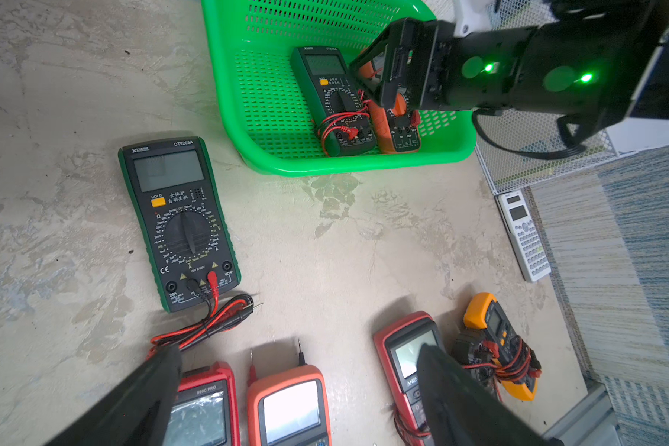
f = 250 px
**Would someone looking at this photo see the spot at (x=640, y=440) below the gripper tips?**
yes

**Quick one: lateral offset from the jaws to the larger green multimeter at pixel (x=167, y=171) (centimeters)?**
left by 14.2 cm

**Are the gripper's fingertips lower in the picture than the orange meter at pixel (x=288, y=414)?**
no

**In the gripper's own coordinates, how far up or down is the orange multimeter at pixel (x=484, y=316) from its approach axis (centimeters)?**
down by 20.8 cm

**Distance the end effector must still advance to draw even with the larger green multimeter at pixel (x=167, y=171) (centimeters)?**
about 19.7 cm

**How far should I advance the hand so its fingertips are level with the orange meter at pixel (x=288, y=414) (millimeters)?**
about 71 mm

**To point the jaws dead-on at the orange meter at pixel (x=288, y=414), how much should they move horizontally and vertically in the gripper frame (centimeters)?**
left by 1.1 cm, down by 17.9 cm

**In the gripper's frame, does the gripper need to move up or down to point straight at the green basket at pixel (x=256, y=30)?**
up

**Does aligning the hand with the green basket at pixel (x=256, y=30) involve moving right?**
no

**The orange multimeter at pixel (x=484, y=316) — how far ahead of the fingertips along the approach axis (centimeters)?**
about 20.8 cm

